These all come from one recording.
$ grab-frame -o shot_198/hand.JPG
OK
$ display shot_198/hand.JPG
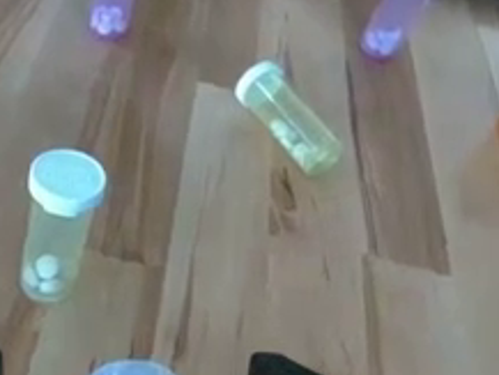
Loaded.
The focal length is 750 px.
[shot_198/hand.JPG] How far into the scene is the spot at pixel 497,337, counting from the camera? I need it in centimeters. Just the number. 35.6
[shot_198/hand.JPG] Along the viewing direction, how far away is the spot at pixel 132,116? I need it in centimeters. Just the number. 38.9
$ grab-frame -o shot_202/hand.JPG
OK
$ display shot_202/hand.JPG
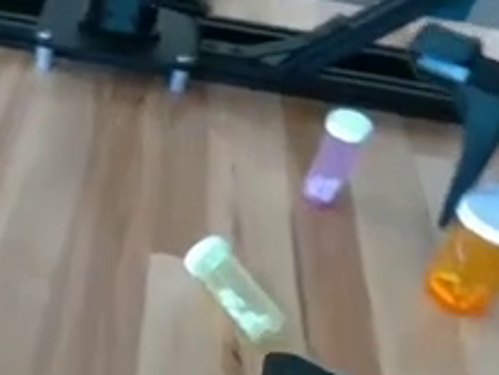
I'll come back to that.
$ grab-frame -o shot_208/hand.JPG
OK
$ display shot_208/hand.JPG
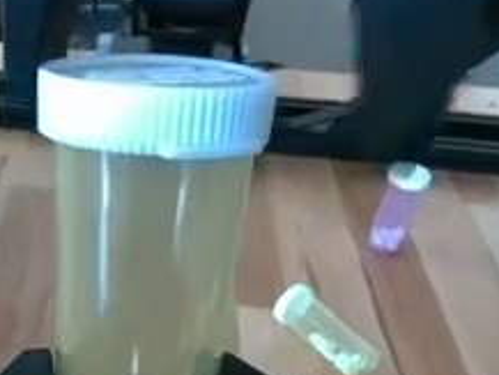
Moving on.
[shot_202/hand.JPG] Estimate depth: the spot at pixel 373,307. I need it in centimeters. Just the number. 46.3
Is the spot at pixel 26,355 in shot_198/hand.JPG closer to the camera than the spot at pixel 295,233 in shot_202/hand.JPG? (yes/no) Yes
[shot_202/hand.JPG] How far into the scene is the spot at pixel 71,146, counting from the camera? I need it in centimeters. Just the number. 50.9
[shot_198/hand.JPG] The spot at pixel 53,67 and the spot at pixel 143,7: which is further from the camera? spot at pixel 143,7
